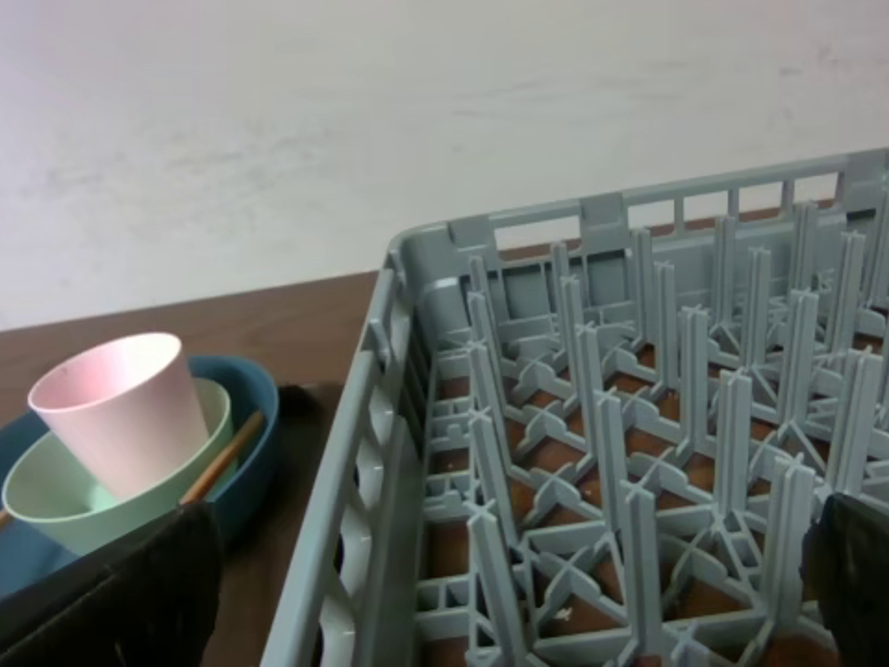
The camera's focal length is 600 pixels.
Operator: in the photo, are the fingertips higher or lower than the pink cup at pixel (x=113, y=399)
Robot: The fingertips are lower in the photo.
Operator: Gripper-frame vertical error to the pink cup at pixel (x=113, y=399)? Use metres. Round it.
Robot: Move 0.09 m down.
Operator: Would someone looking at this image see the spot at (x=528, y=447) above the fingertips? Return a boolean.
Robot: True.
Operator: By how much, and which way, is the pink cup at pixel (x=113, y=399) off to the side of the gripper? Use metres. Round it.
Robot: Approximately 0.20 m left.
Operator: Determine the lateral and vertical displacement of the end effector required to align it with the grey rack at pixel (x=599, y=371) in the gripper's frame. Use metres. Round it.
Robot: You'd move 0.05 m right and 0.07 m down.
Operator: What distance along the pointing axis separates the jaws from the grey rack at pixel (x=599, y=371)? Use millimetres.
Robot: 192 mm more.
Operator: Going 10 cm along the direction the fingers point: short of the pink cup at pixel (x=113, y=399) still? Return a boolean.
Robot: true
